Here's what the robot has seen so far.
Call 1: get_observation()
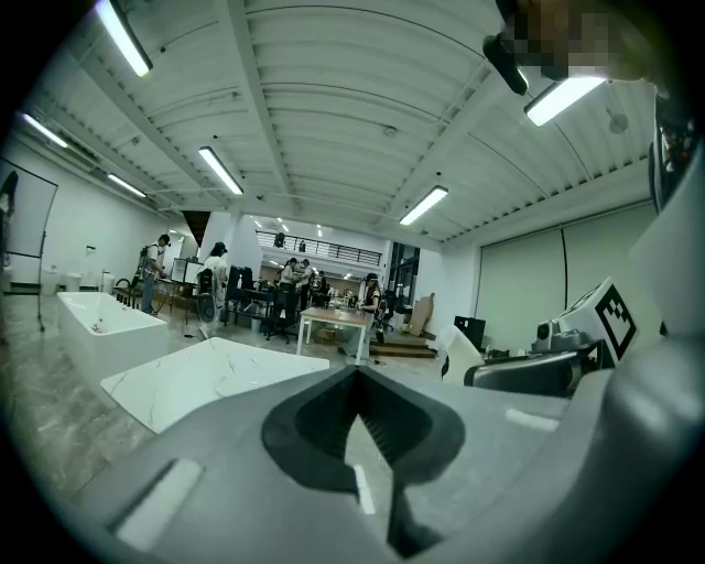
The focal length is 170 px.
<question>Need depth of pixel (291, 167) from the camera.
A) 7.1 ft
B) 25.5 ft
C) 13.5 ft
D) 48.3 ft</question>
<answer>A</answer>
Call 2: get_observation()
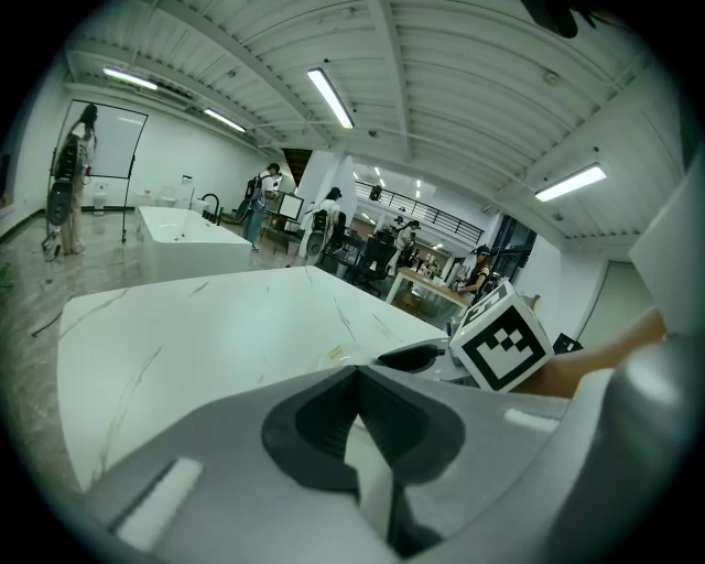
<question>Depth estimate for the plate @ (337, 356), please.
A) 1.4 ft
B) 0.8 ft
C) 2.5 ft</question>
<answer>B</answer>
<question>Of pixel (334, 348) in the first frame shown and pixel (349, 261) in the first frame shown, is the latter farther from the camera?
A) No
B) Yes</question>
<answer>B</answer>
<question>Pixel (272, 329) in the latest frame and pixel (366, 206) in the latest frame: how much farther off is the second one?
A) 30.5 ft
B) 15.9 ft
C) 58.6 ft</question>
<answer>B</answer>
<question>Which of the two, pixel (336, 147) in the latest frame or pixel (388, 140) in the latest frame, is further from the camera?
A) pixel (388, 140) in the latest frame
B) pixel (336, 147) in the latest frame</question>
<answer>B</answer>
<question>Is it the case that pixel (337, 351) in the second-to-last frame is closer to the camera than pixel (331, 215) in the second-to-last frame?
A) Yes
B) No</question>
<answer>A</answer>
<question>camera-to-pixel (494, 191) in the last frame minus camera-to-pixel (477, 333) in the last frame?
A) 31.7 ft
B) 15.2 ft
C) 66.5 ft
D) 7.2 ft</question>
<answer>D</answer>
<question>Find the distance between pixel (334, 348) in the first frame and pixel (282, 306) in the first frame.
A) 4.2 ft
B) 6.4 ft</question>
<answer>A</answer>
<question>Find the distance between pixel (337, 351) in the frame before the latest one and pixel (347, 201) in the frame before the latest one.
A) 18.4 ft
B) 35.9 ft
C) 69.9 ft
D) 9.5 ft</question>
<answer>D</answer>
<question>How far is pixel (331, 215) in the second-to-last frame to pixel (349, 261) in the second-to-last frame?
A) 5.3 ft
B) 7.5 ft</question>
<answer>A</answer>
